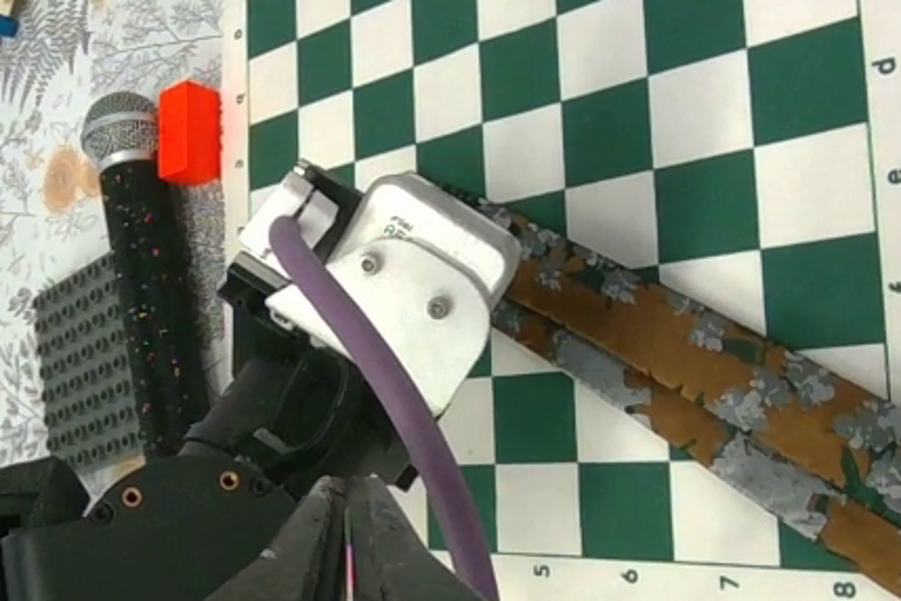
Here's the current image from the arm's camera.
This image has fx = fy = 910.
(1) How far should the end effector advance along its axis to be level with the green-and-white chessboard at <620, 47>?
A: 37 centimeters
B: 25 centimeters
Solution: B
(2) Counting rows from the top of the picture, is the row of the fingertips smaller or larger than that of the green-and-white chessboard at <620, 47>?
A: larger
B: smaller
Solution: A
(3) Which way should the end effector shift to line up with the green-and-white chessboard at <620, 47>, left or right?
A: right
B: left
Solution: A
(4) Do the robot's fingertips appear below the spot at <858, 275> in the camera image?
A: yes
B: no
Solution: A
